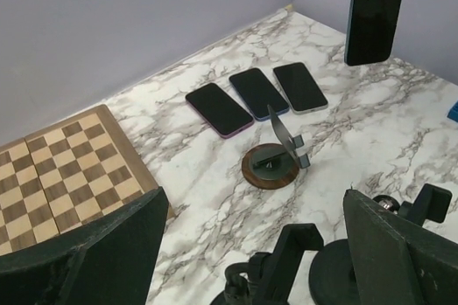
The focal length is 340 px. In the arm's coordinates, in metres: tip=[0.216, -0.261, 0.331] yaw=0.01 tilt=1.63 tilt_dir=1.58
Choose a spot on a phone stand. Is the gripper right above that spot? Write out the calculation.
Phone stand: pixel (271, 166)
Going straight down, the gripper lands at: (263, 289)
Offset right in the picture: about 0.003 m
Offset up in the picture: about 0.276 m
Picture right, in the arm's axes = (cos(yaw), sin(yaw)) = (cos(0.01), sin(0.01)) = (1.000, 0.010)
Picture up, in the arm's axes = (-sin(yaw), cos(yaw)) = (-0.010, 1.000)
Move = offset right * picture right + offset up * picture up = 0.003 * (1.000, 0.010) + 0.276 * (-0.010, 1.000) = (0.000, 0.276) m
New position = tip + move = (0.216, -0.261) + (0.000, 0.276) = (0.216, 0.015) m
Distance to move = sqrt(0.000^2 + 0.276^2) = 0.276 m
Lined up (within 0.02 m)? 0.276 >= 0.02, so no
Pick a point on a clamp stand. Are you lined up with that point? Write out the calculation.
Clamp stand: pixel (332, 280)
Going straight down, the gripper lands at: (263, 289)
Offset right in the picture: about 0.078 m
Offset up in the picture: about 0.090 m
Picture right, in the arm's axes = (cos(yaw), sin(yaw)) = (cos(0.01), sin(0.01)) = (1.000, 0.010)
Picture up, in the arm's axes = (-sin(yaw), cos(yaw)) = (-0.010, 1.000)
Move = offset right * picture right + offset up * picture up = 0.078 * (1.000, 0.010) + 0.090 * (-0.010, 1.000) = (0.077, 0.091) m
New position = tip + move = (0.216, -0.261) + (0.077, 0.091) = (0.293, -0.170) m
Distance to move = sqrt(0.077^2 + 0.091^2) = 0.119 m
Lined up (within 0.02 m)? 0.119 >= 0.02, so no
